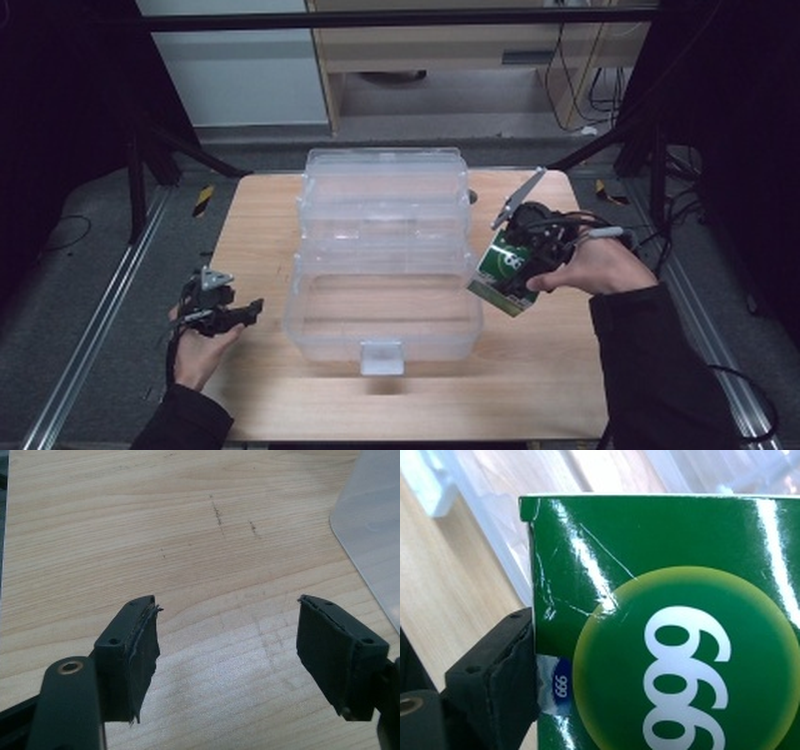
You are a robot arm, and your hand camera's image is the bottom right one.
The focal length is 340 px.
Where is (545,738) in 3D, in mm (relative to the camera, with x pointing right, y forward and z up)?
(-14, 89, -36)

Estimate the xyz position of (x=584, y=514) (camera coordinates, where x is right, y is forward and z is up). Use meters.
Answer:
(-0.003, 0.079, 0.020)

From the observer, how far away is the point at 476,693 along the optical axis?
0.221 ft

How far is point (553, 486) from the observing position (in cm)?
32.2

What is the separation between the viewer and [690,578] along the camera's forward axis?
76mm

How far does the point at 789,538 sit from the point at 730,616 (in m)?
0.022

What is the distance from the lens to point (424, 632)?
0.315 meters

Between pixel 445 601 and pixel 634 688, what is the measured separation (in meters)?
0.275

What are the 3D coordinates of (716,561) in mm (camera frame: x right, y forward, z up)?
(27, 75, 9)

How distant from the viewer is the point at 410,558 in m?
0.322

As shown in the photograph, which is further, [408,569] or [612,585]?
[408,569]

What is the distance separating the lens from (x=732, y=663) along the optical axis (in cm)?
7.6

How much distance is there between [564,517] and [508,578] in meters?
0.247

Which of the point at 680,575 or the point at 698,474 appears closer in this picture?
the point at 680,575

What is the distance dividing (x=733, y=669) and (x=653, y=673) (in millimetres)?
19

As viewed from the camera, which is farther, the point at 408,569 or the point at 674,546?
the point at 408,569

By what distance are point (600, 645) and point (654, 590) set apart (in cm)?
1.9

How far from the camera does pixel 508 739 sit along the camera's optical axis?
0.074 meters

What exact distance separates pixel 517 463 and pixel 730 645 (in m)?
0.304

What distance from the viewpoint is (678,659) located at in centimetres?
7.8

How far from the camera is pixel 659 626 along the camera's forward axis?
7.8cm
